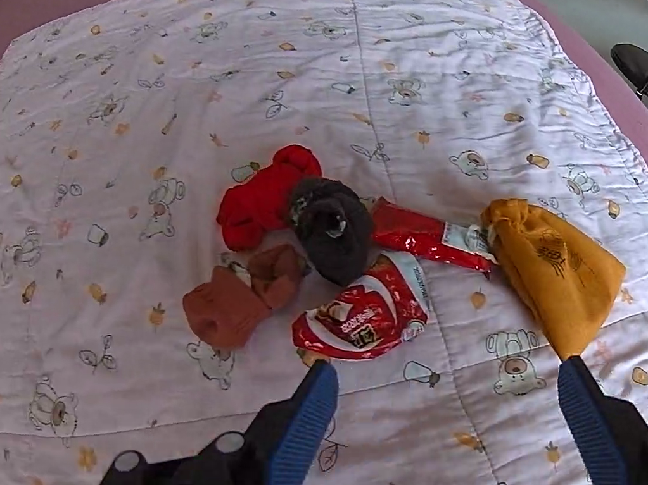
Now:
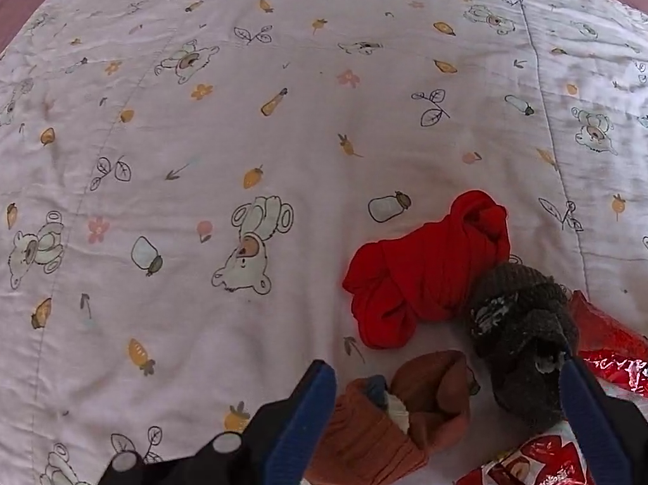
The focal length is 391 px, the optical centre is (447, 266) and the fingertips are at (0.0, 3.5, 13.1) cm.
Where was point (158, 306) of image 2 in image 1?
[107, 260]
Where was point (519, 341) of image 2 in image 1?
[307, 215]
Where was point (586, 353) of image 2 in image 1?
[386, 235]
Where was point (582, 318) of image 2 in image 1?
[380, 211]
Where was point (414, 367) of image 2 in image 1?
[259, 256]
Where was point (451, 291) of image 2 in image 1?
[277, 204]
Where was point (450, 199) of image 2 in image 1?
[274, 153]
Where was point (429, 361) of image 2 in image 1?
[269, 251]
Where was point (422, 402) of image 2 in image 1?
[262, 273]
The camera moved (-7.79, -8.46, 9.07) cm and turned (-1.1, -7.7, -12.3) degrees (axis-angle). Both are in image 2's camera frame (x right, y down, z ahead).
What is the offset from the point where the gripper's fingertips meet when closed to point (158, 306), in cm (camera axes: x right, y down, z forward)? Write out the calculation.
In image 1: (107, 260)
Lens distortion: too large to triangulate
Depth: about 16.6 cm
Right of the camera: about -15.5 cm
Down from the camera: about 2.1 cm
Offset = (right, down, depth) - fingertips = (-15.5, 2.1, 16.6) - (0.0, 3.5, 13.1) = (-15.5, -1.4, 3.5) cm
Between the fingers? no
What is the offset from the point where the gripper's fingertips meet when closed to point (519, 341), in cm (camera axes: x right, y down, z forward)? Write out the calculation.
In image 1: (307, 215)
Lens distortion: small
Without the rotation = (307, 215) rotated by (1.1, 7.7, 12.3) degrees = (377, 187)
Disparity in y = 187 - 341 = -154 px
Pixels from centre = 187 - 266 = -79 px
Depth = (focal length * move down - pixels from centre * move ahead) / disparity = (391 * (-8.46) - (-79) * 9.07) / (-154) = (-3307.86 - (-716.53)) / (-154) = -2591.33 / (-154) = 16.8 cm
Right of the camera = (x - centre x) * depth / focal length = (519 - 447) * 16.8 / 391 = 3.1 cm
Down from the camera = (y - centre y) * depth / focal length = (341 - 266) * 16.8 / 391 = 3.2 cm
Offset = (right, down, depth) - fingertips = (3.1, 3.2, 16.8) - (0.0, 3.5, 13.1) = (3.1, -0.3, 3.7) cm
Between the fingers? no
